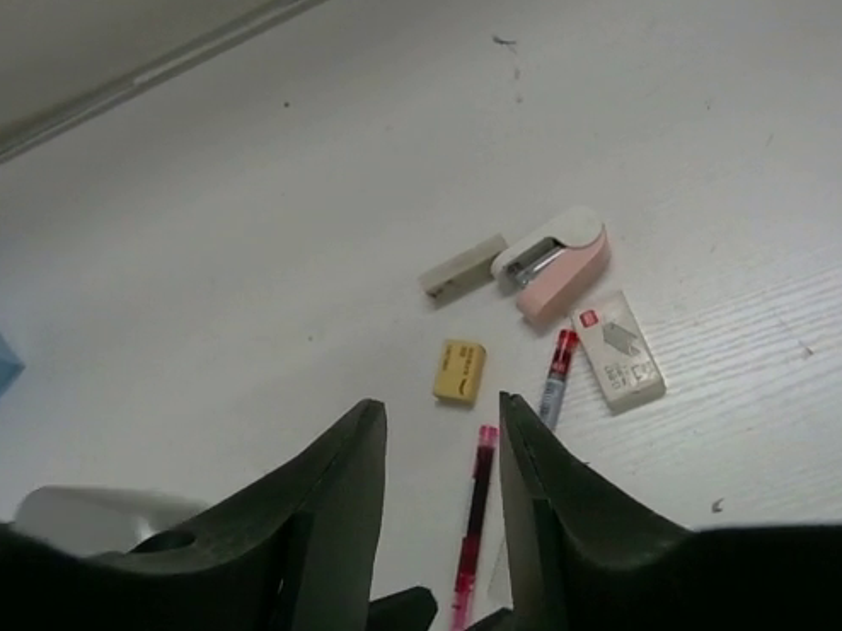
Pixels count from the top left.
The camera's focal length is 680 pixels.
[request] What's the left-right separation from the fingertips to the long red pen seen at 474,549? Measure in millimetres. A rough figure will do.
[reply] right: 10 mm
[request] sideways move needed to align with the yellow eraser seen at 464,357? Measure in millimetres. A rough figure will do.
[reply] right: 5 mm
[request] Measure the sideways offset of the pink stapler seen at 551,266 from the jaws.
[a] left: 52 mm
[b] right: 52 mm
[reply] [b]
[request] In the direction the gripper is pointing, how far off is the yellow eraser seen at 464,357?
[a] 208 mm
[b] 299 mm
[c] 144 mm
[reply] [c]
